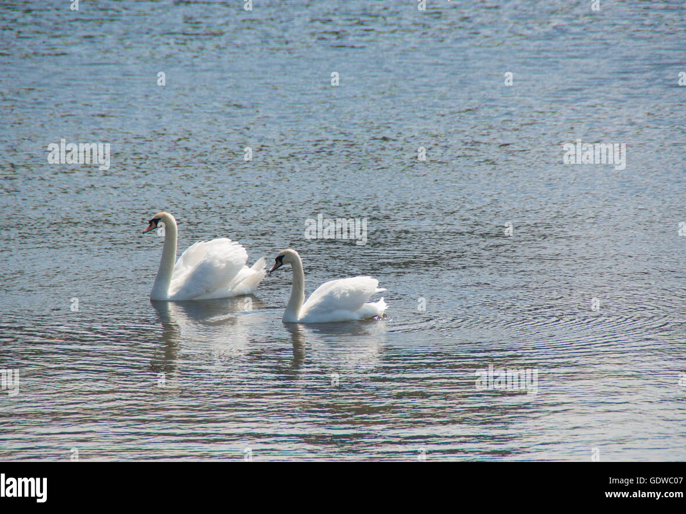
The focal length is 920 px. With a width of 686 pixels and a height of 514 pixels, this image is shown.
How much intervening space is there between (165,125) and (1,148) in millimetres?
3225

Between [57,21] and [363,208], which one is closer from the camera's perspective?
[363,208]

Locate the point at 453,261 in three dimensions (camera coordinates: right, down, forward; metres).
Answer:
(1.42, 0.05, 11.90)

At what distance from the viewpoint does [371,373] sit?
842 centimetres

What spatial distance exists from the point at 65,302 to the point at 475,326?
465 cm

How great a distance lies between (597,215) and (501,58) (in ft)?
36.5

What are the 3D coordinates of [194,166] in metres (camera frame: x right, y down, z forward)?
(-2.65, -1.61, 16.40)

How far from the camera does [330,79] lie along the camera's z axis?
22.0 metres

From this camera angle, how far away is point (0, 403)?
7782 millimetres

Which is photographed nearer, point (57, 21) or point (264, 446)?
point (264, 446)

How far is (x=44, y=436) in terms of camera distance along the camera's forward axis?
7041 millimetres

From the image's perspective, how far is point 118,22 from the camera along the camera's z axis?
2916 cm

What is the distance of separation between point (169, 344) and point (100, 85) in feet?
46.1

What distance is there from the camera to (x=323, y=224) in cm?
1337

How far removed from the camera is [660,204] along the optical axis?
46.5 ft

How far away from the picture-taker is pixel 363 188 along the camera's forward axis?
15253mm

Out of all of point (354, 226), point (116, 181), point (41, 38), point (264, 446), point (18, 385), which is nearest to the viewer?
point (264, 446)

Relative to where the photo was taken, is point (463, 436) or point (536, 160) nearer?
point (463, 436)

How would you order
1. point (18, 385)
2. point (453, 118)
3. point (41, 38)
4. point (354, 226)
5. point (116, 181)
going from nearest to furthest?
1. point (18, 385)
2. point (354, 226)
3. point (116, 181)
4. point (453, 118)
5. point (41, 38)

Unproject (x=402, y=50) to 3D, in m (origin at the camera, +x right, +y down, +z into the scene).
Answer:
(1.60, -5.62, 25.04)

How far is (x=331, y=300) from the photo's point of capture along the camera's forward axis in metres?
10.0

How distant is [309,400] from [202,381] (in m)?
1.07

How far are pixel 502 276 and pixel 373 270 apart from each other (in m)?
1.58
